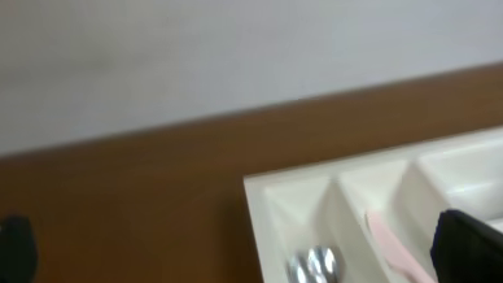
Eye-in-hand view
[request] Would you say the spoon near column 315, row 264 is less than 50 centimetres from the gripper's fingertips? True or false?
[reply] True.
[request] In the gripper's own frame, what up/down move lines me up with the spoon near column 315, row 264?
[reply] Down by 22.8 centimetres.
